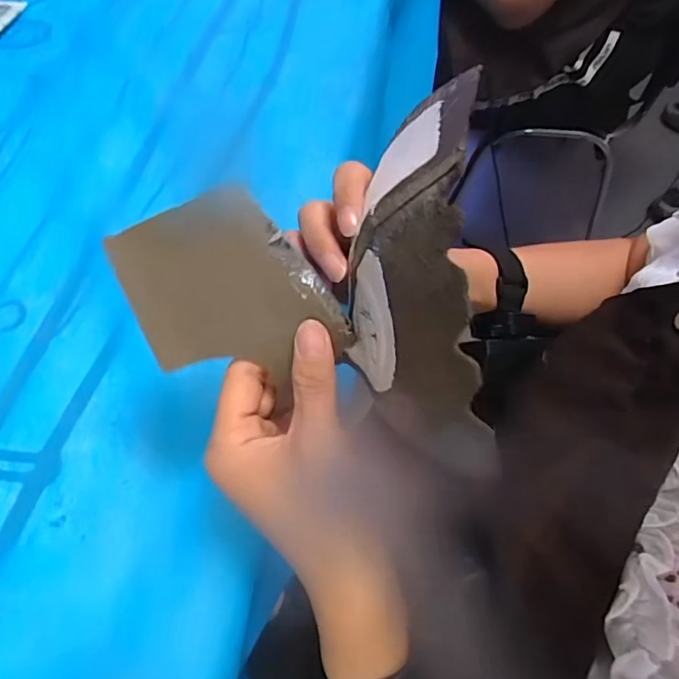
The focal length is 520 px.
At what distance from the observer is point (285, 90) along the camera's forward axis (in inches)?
21.15

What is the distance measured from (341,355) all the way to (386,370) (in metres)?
0.045

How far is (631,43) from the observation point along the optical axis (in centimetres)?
82.0

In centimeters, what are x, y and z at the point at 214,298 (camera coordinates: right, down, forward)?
(-6.3, -2.1, 26.3)

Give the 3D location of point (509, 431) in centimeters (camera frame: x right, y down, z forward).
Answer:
(10.1, 5.4, 30.9)

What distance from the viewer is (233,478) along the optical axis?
9.59 inches

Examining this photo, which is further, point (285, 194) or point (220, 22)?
point (220, 22)

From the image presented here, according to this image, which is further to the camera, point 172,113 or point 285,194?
point 172,113

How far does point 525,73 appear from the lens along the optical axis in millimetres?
819

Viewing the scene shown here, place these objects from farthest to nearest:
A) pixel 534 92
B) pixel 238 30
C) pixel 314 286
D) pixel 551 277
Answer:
pixel 534 92 → pixel 238 30 → pixel 551 277 → pixel 314 286

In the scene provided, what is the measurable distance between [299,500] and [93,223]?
0.337 metres

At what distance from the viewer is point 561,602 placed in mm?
222

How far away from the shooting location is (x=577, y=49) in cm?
80.3

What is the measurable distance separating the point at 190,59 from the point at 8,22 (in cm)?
23.6

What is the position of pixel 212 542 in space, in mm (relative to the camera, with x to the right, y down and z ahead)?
(-76, 121, 310)

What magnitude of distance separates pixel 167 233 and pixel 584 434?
0.770 feet

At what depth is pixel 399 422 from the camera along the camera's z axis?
232 millimetres

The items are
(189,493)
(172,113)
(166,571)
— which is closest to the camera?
(166,571)

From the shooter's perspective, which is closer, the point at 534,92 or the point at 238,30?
the point at 238,30

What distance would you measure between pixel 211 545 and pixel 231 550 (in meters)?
0.013

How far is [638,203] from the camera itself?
1.473 m

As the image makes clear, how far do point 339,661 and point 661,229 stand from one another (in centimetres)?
31.3

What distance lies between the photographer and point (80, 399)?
14.04 inches
